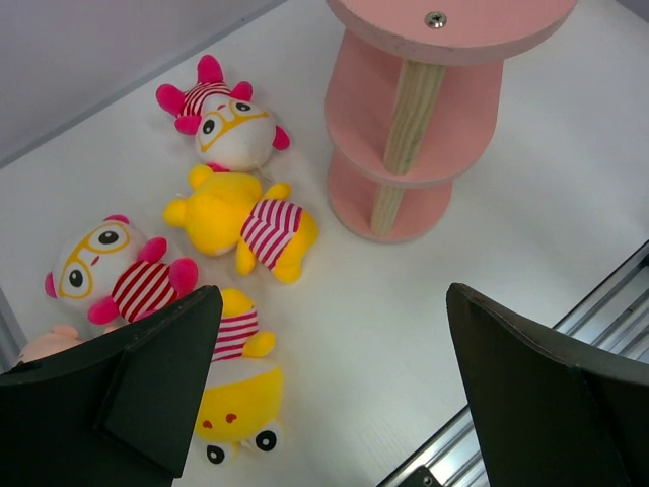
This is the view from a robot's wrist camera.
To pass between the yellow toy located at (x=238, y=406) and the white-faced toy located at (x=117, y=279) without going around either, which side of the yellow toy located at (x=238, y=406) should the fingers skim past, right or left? Left
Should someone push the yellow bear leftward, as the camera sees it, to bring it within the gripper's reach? No
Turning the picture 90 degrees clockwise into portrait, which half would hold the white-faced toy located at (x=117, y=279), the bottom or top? Top
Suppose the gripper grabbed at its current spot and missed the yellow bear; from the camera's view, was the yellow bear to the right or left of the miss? Left
